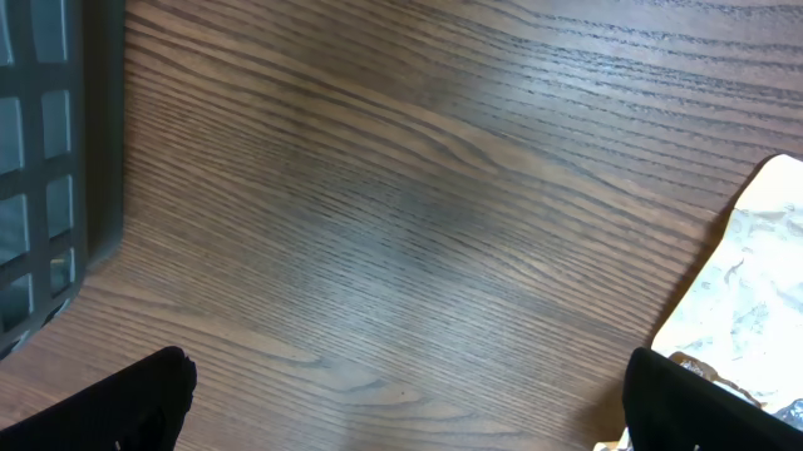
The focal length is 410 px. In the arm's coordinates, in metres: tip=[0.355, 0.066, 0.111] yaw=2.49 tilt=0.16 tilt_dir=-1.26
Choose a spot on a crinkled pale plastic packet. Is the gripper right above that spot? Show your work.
Crinkled pale plastic packet: pixel (734, 323)
Spot straight below the gripper: (431, 213)
Error right in the picture ≈ 0.147 m
Error up in the picture ≈ -0.045 m
Picture right, in the arm's axes = (cos(yaw), sin(yaw)) = (cos(2.49), sin(2.49)) = (-0.795, 0.606)
Picture up, in the arm's axes = (-sin(yaw), cos(yaw)) = (-0.606, -0.795)
Move = error right × picture right + error up × picture up = 0.147 × (-0.795, 0.606) + (-0.045) × (-0.606, -0.795) = (-0.090, 0.125) m
Goal = tip + move = (0.355, 0.066) + (-0.090, 0.125) = (0.265, 0.191) m
Length of the move = √((-0.090)² + 0.125²) = 0.154 m
Lined up (within 0.02 m)? 0.154 ≥ 0.02, so no
